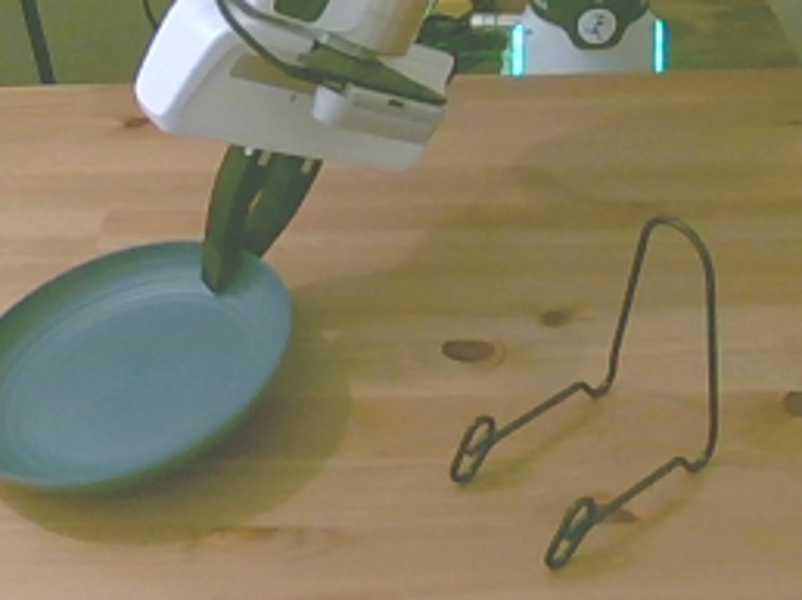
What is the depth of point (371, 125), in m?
0.729
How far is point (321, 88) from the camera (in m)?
0.693
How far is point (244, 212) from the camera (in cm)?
71.0
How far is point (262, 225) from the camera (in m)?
0.728
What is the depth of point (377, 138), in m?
0.737
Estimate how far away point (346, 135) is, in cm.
72.0
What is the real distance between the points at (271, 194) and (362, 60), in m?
0.104
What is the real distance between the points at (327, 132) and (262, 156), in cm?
4.1
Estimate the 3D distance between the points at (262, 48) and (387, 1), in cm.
7.1
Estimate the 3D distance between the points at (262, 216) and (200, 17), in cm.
14.8
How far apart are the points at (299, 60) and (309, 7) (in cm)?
4.6
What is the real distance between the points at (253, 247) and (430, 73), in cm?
15.0
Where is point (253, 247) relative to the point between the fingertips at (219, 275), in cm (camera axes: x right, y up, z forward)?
2.2, 1.7, -0.8
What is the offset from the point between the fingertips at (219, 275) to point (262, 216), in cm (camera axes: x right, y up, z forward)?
2.8, 3.6, -1.0
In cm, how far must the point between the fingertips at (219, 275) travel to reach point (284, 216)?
5.4
